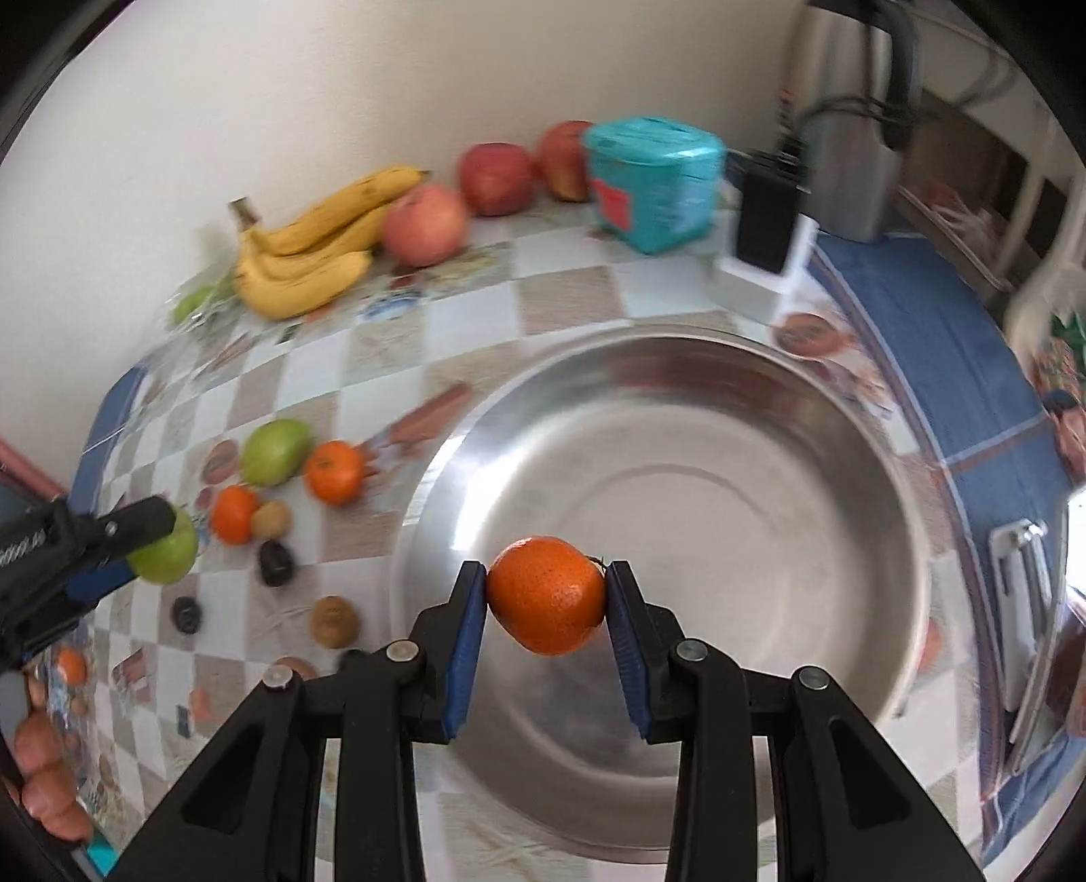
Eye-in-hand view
Prompt: If x were measured leftward from the right edge, which of the dark fruit @ column 277, row 562 and the image centre would have the higher x, the centre or the object?
Response: the object

Prompt: If a robot asked for the rightmost of the dark fruit @ column 277, row 562 and the orange @ column 544, row 592 picked the dark fruit @ column 277, row 562, did it make a mistake?
Response: yes

